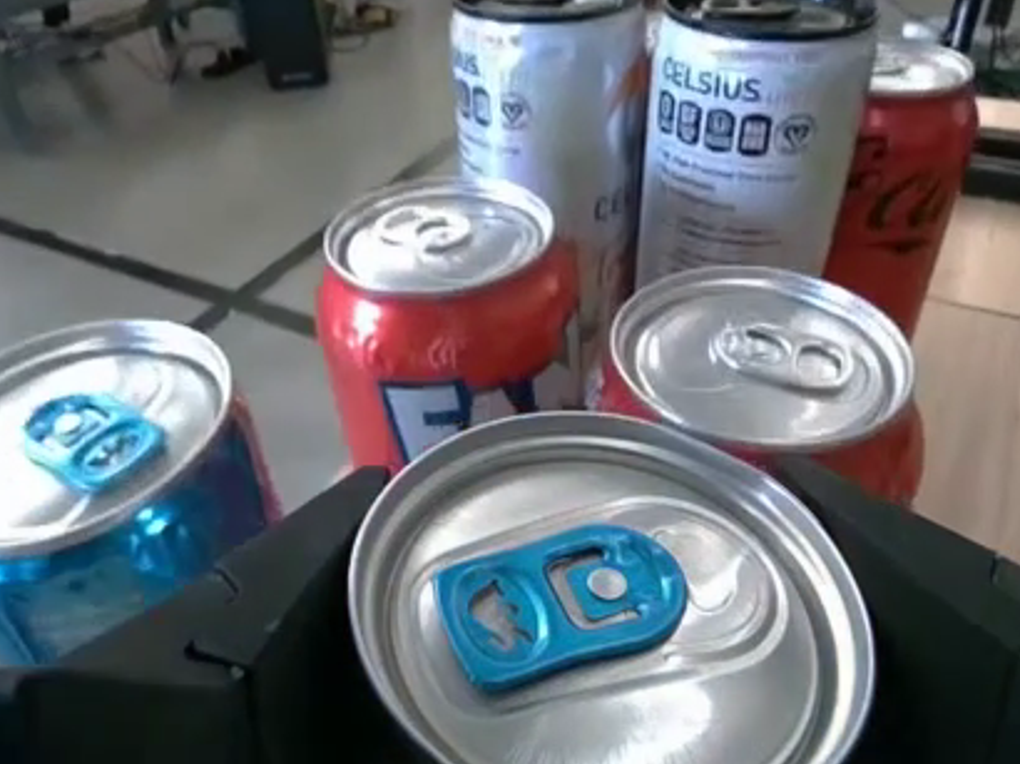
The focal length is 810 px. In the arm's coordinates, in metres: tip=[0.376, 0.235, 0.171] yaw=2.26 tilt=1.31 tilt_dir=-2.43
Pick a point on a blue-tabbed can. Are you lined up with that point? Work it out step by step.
Blue-tabbed can: at (608, 598)
Spot straight below the gripper: (582, 504)
Error right in the picture: about 0.001 m
Error up in the picture: about -0.024 m
Picture right, in the arm's axes = (cos(yaw), sin(yaw)) = (cos(2.26), sin(2.26)) = (-0.636, 0.772)
Picture up, in the arm's axes = (-sin(yaw), cos(yaw)) = (-0.772, -0.636)
Move = error right * picture right + error up * picture up = 0.001 * (-0.636, 0.772) + (-0.024) * (-0.772, -0.636) = (0.018, 0.016) m
New position = tip + move = (0.376, 0.235) + (0.018, 0.016) = (0.394, 0.251) m
Length of the move = sqrt(0.018^2 + 0.016^2) = 0.024 m
Lined up (within 0.02 m)? 0.024 >= 0.02, so no
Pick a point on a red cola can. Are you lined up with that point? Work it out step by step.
Red cola can: at (911, 158)
Spot straight below the gripper: (582, 504)
Error right in the picture: about 0.114 m
Error up in the picture: about 0.165 m
Picture right, in the arm's axes = (cos(yaw), sin(yaw)) = (cos(2.26), sin(2.26)) = (-0.636, 0.772)
Picture up, in the arm's axes = (-sin(yaw), cos(yaw)) = (-0.772, -0.636)
Move = error right * picture right + error up * picture up = 0.114 * (-0.636, 0.772) + 0.165 * (-0.772, -0.636) = (-0.200, -0.017) m
New position = tip + move = (0.376, 0.235) + (-0.200, -0.017) = (0.176, 0.218) m
Length of the move = sqrt((-0.200)^2 + (-0.017)^2) = 0.201 m
Lined up (within 0.02 m)? 0.201 >= 0.02, so no
